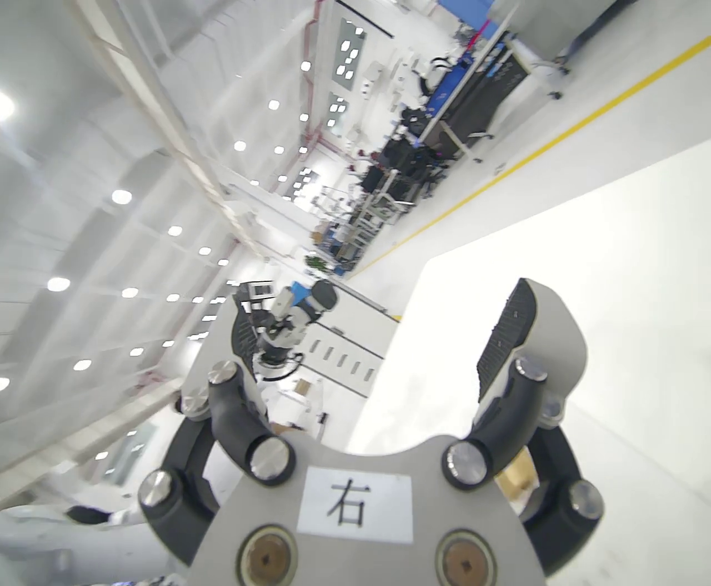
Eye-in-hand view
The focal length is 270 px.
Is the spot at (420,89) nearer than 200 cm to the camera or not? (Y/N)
N

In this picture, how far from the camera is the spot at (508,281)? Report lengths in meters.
0.43

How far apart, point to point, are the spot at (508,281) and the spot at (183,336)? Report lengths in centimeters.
657

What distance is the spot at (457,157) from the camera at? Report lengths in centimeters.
406

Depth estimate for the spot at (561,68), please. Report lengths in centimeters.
218

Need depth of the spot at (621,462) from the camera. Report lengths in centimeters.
19

